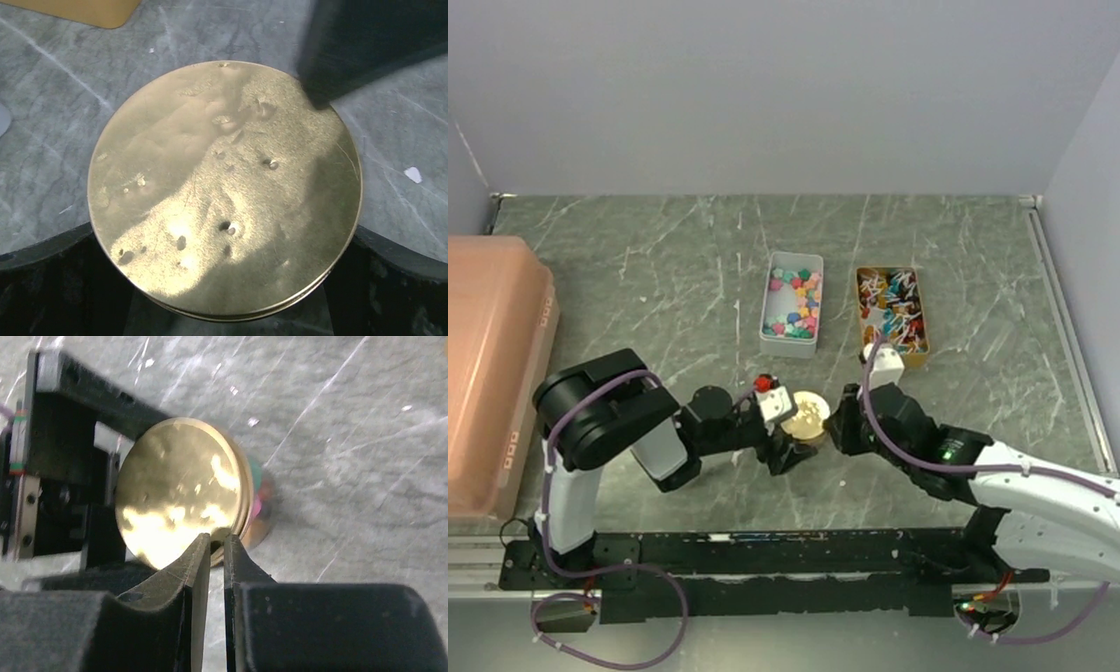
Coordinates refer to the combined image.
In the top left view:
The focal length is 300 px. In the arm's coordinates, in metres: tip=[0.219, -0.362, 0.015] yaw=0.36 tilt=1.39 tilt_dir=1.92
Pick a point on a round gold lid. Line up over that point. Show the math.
Round gold lid: pixel (224, 189)
Where the gripper would land: (231, 205)
Gap right in the image ≈ -0.001 m
Gap up in the image ≈ -0.020 m (measured parallel to the ground, though from here the point appears above the landing spot)
Image right, in the arm's axes = (cos(yaw), sin(yaw)) = (cos(0.36), sin(0.36)) = (0.936, 0.352)
Image up, in the arm's axes = (-sin(yaw), cos(yaw)) = (-0.352, 0.936)
Move = gap right × image right + gap up × image up = -0.001 × (0.936, 0.352) + (-0.020) × (-0.352, 0.936) = (0.006, -0.019) m
Target = tip + move = (0.219, -0.362) + (0.006, -0.019) = (0.225, -0.381) m
Distance to move = √(0.006² + (-0.019)²) = 0.01992 m
Already lined up (within 0.02 m)? 0.01992 < 0.02, so yes
